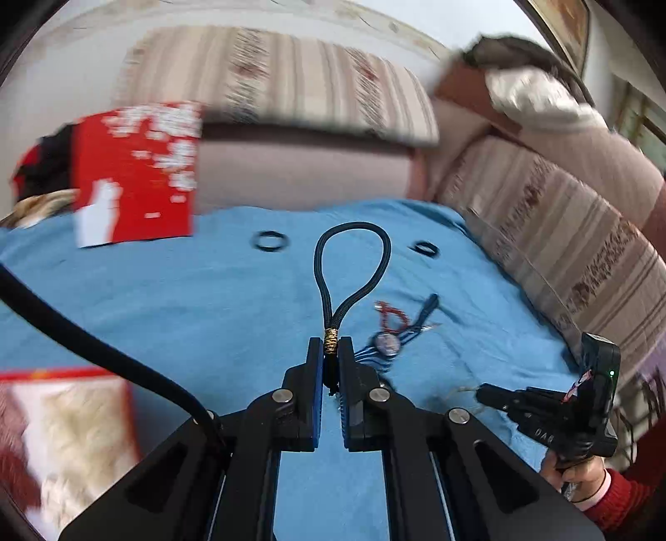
In this image, the depth of the point at (x=451, y=253) is roughly 54.4cm.
The depth of the point at (x=325, y=93) is 42.0cm.
Judging by eye, the point at (x=262, y=257) is 39.3cm from the camera.
